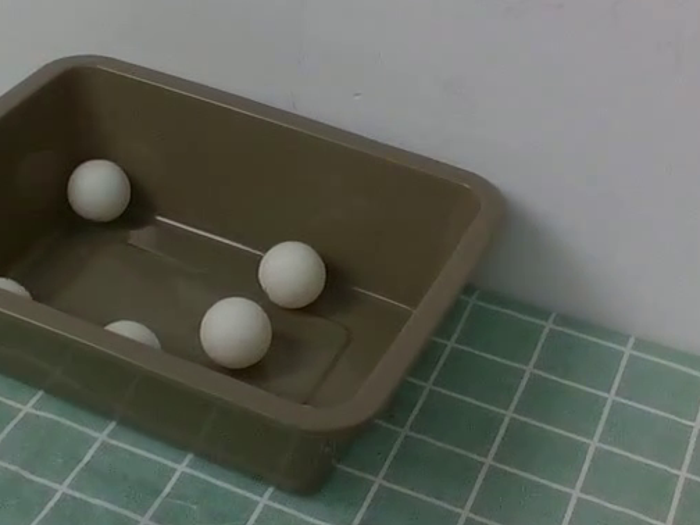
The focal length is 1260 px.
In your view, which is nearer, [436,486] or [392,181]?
[436,486]

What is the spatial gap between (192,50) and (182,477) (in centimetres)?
26.8

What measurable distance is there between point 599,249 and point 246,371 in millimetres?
217

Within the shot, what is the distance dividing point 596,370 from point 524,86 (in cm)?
17.1

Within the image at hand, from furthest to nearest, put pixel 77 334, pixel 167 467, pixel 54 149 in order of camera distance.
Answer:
pixel 54 149, pixel 167 467, pixel 77 334

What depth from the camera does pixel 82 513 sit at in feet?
2.066

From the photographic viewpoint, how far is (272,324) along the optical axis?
751 mm

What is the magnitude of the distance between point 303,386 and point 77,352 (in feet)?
0.459

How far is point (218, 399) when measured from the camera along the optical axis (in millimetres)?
580

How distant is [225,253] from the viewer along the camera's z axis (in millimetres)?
800

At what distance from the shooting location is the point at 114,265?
2.568ft

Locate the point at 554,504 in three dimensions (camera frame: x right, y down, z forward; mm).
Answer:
(106, 126, 658)

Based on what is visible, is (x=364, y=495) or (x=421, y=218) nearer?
(x=364, y=495)

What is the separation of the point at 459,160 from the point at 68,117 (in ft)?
0.818

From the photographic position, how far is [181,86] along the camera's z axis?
0.765m

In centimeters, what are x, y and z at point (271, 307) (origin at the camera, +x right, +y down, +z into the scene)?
(-4.8, 2.7, 76.2)

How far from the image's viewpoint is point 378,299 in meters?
0.776

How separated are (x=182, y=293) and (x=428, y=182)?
16.8 centimetres

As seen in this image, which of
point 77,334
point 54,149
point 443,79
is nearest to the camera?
point 77,334

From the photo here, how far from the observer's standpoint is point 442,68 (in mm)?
709

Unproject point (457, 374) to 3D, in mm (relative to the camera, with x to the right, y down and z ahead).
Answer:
(62, 65, 729)

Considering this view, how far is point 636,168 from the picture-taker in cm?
70.0

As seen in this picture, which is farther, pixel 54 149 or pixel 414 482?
pixel 54 149
